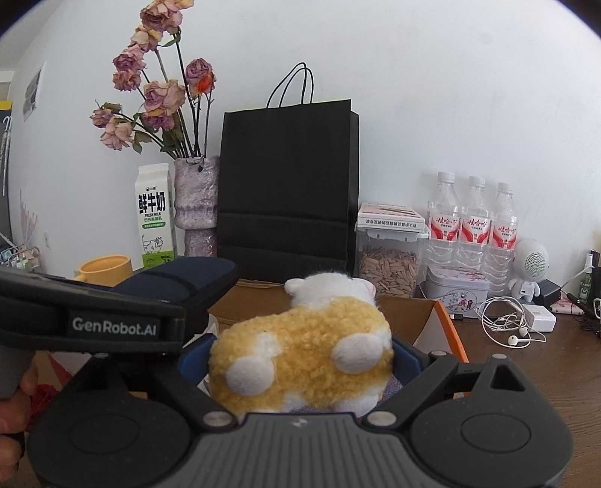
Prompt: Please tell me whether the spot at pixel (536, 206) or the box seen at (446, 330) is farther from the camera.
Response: spot at pixel (536, 206)

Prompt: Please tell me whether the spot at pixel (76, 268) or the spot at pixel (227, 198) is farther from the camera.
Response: spot at pixel (76, 268)

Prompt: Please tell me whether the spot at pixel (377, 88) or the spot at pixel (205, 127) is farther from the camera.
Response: spot at pixel (205, 127)

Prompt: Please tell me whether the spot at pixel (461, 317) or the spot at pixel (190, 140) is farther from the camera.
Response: spot at pixel (190, 140)

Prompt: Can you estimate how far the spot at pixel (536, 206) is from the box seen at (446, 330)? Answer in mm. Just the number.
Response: 417

